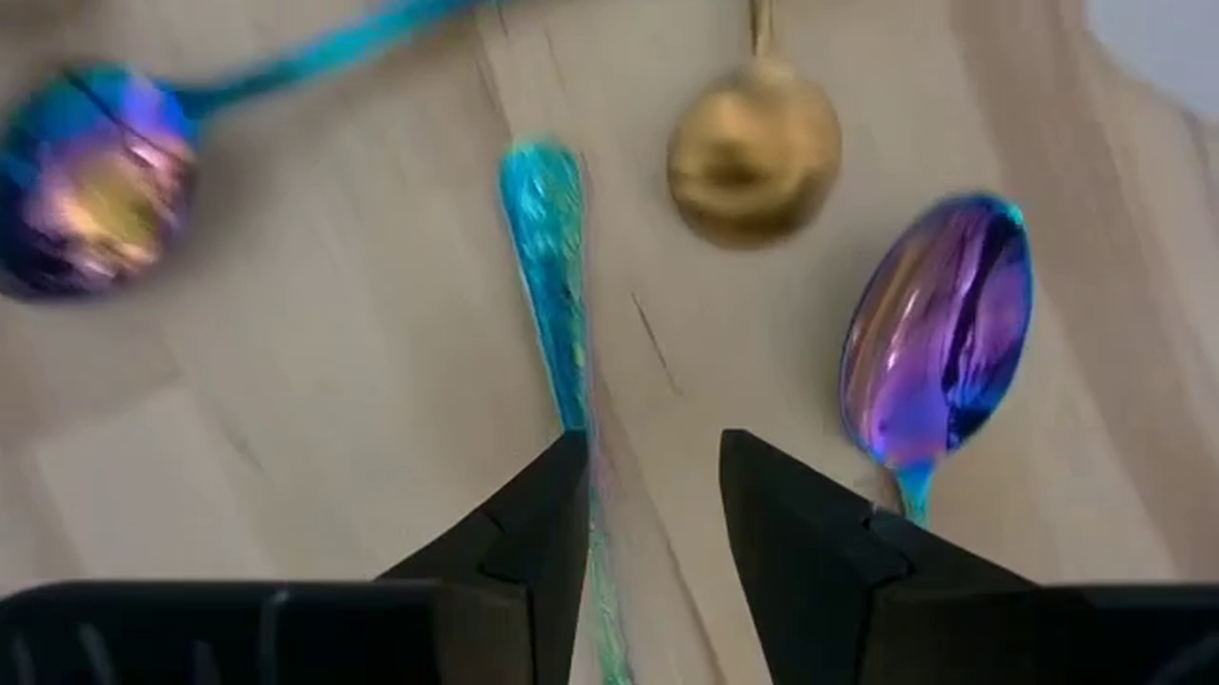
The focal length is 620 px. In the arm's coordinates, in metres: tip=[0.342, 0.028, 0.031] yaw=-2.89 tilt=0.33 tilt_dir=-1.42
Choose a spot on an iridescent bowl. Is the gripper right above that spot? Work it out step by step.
Iridescent bowl: at (945, 328)
Spot straight below the gripper: (646, 416)
Error right in the image ≈ 0.060 m
Error up in the image ≈ 0.022 m
Image right, in the arm's axes = (cos(yaw), sin(yaw)) = (cos(-2.89), sin(-2.89)) = (-0.969, -0.249)
Image up, in the arm's axes = (-sin(yaw), cos(yaw)) = (0.249, -0.969)
Move = error right * image right + error up * image up = 0.060 * (-0.969, -0.249) + 0.022 * (0.249, -0.969) = (-0.053, -0.036) m
Goal = tip + move = (0.342, 0.028) + (-0.053, -0.036) = (0.289, -0.008) m
Length of the move = sqrt((-0.053)^2 + (-0.036)^2) = 0.064 m
Lined up (within 0.02 m)? 0.064 >= 0.02, so no
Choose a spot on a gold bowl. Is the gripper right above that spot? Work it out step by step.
Gold bowl: at (755, 172)
Spot straight below the gripper: (646, 416)
Error right in the image ≈ 0.023 m
Error up in the image ≈ 0.057 m
Image right, in the arm's axes = (cos(yaw), sin(yaw)) = (cos(-2.89), sin(-2.89)) = (-0.969, -0.249)
Image up, in the arm's axes = (-sin(yaw), cos(yaw)) = (0.249, -0.969)
Move = error right * image right + error up * image up = 0.023 * (-0.969, -0.249) + 0.057 * (0.249, -0.969) = (-0.008, -0.061) m
Goal = tip + move = (0.342, 0.028) + (-0.008, -0.061) = (0.334, -0.033) m
Length of the move = sqrt((-0.008)^2 + (-0.061)^2) = 0.062 m
Lined up (within 0.02 m)? 0.062 >= 0.02, so no
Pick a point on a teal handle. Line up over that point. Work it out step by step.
Teal handle: at (553, 286)
Spot straight below the gripper: (646, 416)
Error right in the image ≈ -0.022 m
Error up in the image ≈ 0.030 m
Image right, in the arm's axes = (cos(yaw), sin(yaw)) = (cos(-2.89), sin(-2.89)) = (-0.969, -0.249)
Image up, in the arm's axes = (-sin(yaw), cos(yaw)) = (0.249, -0.969)
Move = error right * image right + error up * image up = -0.022 * (-0.969, -0.249) + 0.030 * (0.249, -0.969) = (0.029, -0.024) m
Goal = tip + move = (0.342, 0.028) + (0.029, -0.024) = (0.371, 0.004) m
Length of the move = sqrt(0.029^2 + (-0.024)^2) = 0.038 m
Already lined up (within 0.02 m)? 0.038 >= 0.02, so no
